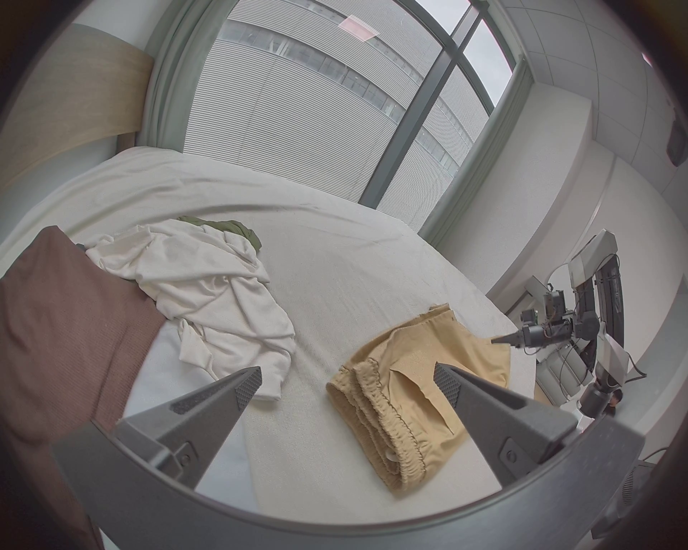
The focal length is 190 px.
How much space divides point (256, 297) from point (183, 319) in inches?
3.48

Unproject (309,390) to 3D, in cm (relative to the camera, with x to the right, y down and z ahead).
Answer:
(-3.9, 13.4, 19.2)

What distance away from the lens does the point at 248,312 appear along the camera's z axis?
192mm

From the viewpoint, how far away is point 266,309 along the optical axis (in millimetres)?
216

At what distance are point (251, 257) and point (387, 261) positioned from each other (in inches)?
17.58

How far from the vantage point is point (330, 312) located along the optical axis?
0.310 m

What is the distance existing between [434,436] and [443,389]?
0.150 metres

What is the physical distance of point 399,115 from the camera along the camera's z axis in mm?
1111

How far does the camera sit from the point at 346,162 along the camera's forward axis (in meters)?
1.220

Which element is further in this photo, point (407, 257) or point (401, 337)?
point (407, 257)

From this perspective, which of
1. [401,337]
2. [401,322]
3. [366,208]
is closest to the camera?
[401,337]

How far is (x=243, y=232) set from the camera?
1.018 feet

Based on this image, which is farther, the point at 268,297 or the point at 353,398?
the point at 268,297

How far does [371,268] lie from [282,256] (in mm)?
250

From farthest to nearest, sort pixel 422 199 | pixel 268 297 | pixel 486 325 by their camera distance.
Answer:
pixel 422 199, pixel 486 325, pixel 268 297

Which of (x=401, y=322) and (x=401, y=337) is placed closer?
(x=401, y=337)

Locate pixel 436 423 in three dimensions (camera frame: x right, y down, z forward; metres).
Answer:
(0.111, 0.175, 0.168)

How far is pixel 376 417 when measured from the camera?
0.156 meters

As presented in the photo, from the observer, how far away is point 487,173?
1517 millimetres

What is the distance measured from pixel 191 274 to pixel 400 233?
107.6 centimetres

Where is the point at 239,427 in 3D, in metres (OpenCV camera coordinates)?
(-0.094, 0.139, 0.125)

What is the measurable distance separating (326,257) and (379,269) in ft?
0.568

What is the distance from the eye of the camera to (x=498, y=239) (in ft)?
5.021
